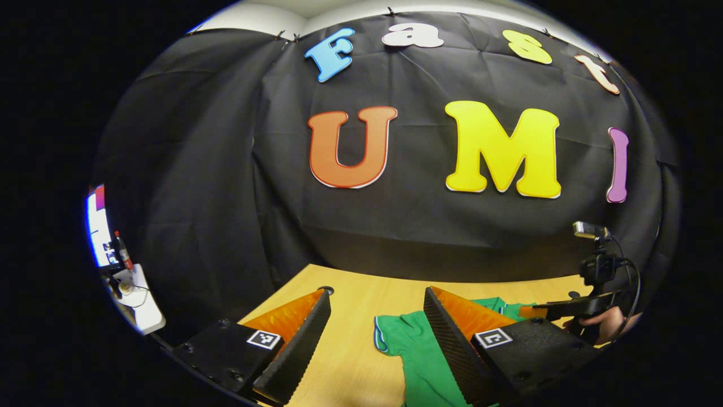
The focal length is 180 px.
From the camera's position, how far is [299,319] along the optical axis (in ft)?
0.286

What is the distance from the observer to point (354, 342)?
0.852 feet

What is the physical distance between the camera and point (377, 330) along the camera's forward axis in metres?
0.292

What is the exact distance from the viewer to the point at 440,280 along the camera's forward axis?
463mm
